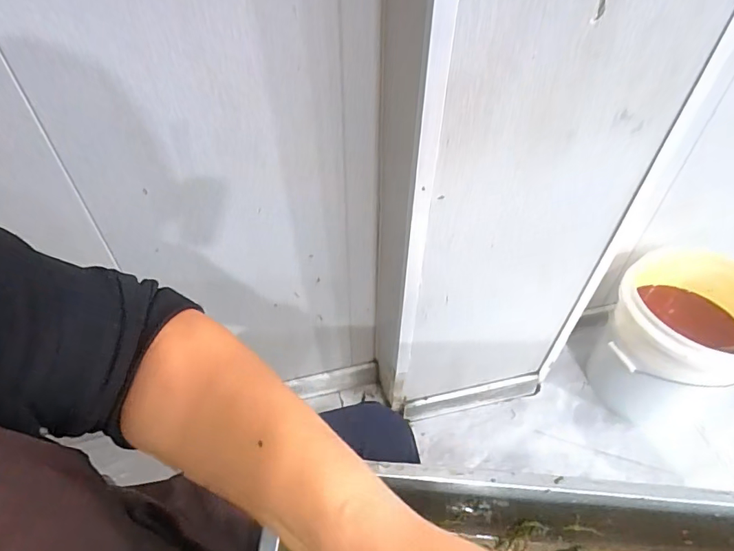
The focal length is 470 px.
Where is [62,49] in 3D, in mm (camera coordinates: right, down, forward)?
(-344, -255, 508)

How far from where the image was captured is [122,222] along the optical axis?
690mm

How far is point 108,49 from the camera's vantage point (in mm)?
523

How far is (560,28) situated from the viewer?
0.524 m

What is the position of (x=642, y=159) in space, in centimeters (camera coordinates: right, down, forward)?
(39.5, -16.6, 69.7)

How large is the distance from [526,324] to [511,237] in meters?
0.280

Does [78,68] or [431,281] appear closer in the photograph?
[78,68]

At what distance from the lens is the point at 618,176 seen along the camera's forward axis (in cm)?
71.0

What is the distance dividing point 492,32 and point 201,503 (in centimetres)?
57.6

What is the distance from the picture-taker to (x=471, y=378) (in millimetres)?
1098

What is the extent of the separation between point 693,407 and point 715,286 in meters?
0.279

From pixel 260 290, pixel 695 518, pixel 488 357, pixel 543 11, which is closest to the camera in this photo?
pixel 695 518

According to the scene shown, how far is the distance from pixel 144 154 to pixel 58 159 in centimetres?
10.8

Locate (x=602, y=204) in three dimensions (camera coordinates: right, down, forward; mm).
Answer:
(363, -109, 748)

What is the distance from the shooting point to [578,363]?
1.224 metres

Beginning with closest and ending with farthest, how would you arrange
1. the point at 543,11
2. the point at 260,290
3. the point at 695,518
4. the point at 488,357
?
the point at 695,518 → the point at 543,11 → the point at 260,290 → the point at 488,357

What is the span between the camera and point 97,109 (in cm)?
56.2

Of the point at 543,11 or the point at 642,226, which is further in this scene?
the point at 642,226

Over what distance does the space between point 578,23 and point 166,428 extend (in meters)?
0.567

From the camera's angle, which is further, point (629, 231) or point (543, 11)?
point (629, 231)

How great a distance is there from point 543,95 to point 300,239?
451mm

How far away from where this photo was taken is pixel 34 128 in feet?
1.855

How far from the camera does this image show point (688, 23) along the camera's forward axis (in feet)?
1.881
